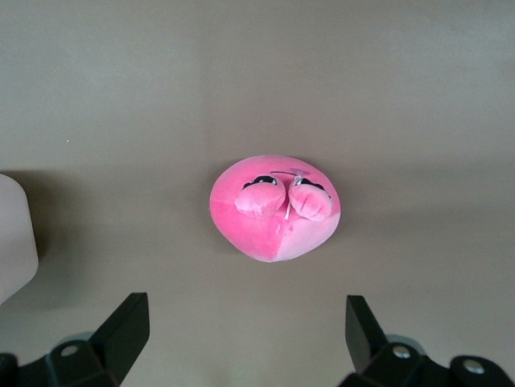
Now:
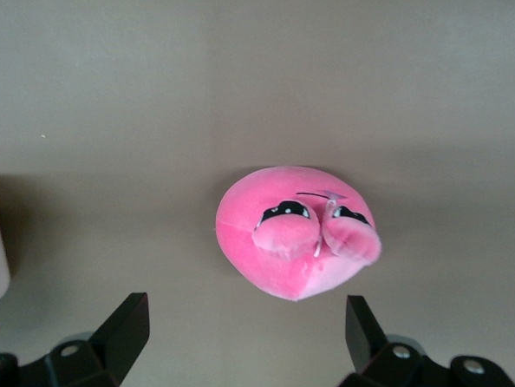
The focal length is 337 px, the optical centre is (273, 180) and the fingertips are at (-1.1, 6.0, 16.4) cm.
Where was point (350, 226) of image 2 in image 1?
[308, 189]
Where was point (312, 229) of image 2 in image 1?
[278, 192]
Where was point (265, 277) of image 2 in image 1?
[249, 241]
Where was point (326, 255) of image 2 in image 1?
[294, 218]
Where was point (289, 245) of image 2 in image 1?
[261, 204]
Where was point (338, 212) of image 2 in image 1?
[300, 181]
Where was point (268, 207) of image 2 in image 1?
[247, 182]
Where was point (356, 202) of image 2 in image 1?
[320, 178]
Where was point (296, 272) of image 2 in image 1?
[272, 233]
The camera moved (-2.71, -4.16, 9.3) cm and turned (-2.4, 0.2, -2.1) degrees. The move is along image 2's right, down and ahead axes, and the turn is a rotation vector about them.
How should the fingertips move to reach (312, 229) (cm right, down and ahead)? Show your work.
In image 1: (278, 192)
Lens distortion: small
Corrected for the turn = (278, 192) rotated by (2.4, -0.2, 2.1) degrees = (277, 178)
Disparity in y = 178 - 229 = -51 px
Pixels from centre = 178 - 180 = -2 px
Depth = (focal length * move down - pixels from centre * move ahead) / disparity = (337 * (-4.16) - (-2) * 9.3) / (-51) = (-1401.92 - (-18.6)) / (-51) = -1383.32 / (-51) = 27.1 cm
Right of the camera = (x - centre x) * depth / focal length = (312 - 273) * 27.1 / 337 = 3.1 cm
Down from the camera = (y - centre y) * depth / focal length = (229 - 180) * 27.1 / 337 = 3.9 cm
From the fingertips = (right, down, depth) - fingertips = (3.1, 3.9, 27.1) - (-1.1, 6.0, 16.4) = (4.2, -2.1, 10.7) cm
Would the fingertips close on that exact spot? no
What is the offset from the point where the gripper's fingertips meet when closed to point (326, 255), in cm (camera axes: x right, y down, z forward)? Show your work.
In image 1: (294, 218)
Lens distortion: small
Corrected for the turn = (294, 218) rotated by (2.4, -0.2, 2.1) degrees = (292, 204)
Disparity in y = 204 - 255 = -51 px
Pixels from centre = 204 - 180 = 24 px
Depth = (focal length * move down - pixels from centre * move ahead) / disparity = (337 * (-4.16) - 24 * 9.3) / (-51) = (-1401.92 - 223.2) / (-51) = -1625.12 / (-51) = 31.9 cm
Right of the camera = (x - centre x) * depth / focal length = (326 - 273) * 31.9 / 337 = 5.0 cm
Down from the camera = (y - centre y) * depth / focal length = (255 - 180) * 31.9 / 337 = 7.1 cm
From the fingertips = (right, down, depth) - fingertips = (5.0, 7.1, 31.9) - (-1.1, 6.0, 16.4) = (6.1, 1.1, 15.5) cm
Would the fingertips close on that exact spot? no
